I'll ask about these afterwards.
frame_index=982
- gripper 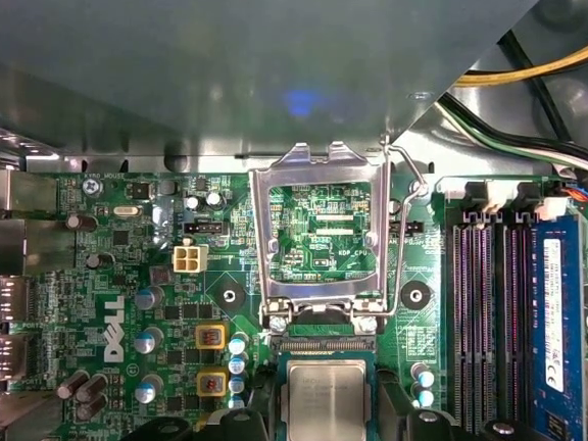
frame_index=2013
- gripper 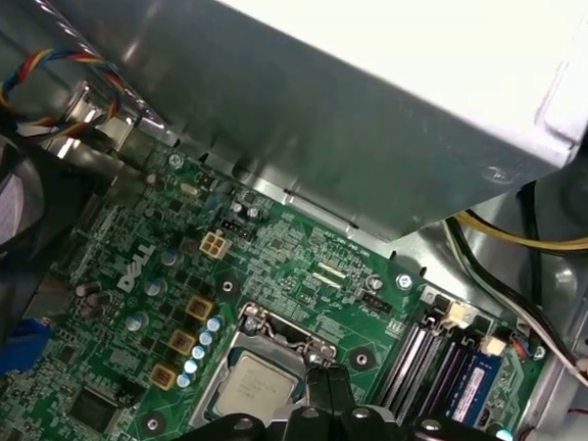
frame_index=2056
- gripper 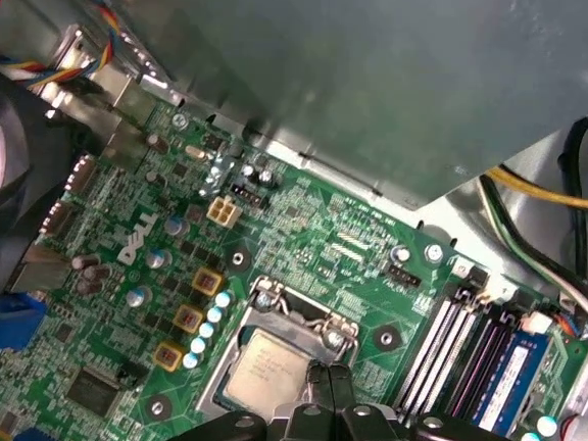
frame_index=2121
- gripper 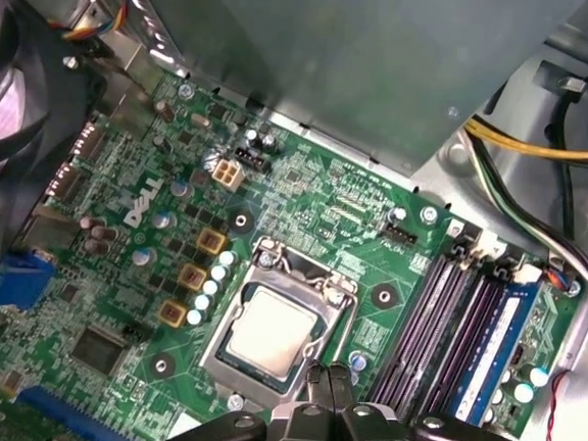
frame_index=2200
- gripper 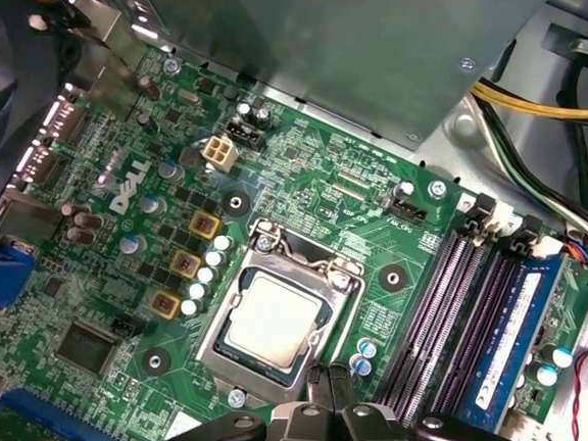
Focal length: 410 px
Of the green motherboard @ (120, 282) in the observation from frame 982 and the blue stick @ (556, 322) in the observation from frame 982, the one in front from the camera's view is the blue stick.
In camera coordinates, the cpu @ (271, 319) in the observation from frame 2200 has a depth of 16.6 cm.
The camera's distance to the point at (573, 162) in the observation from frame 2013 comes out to 21.6 cm.
